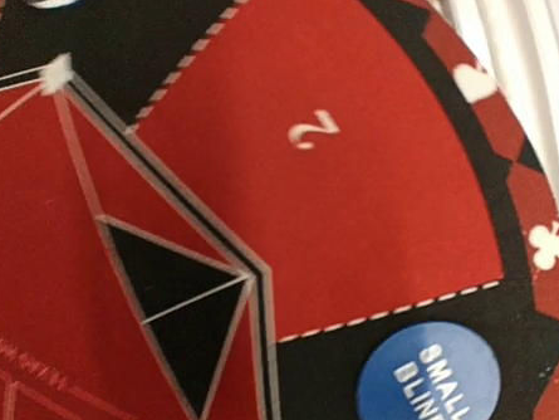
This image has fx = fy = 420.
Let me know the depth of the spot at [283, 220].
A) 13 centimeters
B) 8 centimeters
A
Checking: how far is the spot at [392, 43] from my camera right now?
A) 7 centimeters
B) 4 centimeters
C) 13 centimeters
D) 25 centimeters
C
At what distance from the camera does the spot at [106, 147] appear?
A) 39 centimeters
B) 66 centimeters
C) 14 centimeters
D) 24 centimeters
C
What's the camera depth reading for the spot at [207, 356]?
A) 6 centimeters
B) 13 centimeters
B
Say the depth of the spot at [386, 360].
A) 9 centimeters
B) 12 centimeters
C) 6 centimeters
B
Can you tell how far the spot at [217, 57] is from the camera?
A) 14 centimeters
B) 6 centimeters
A
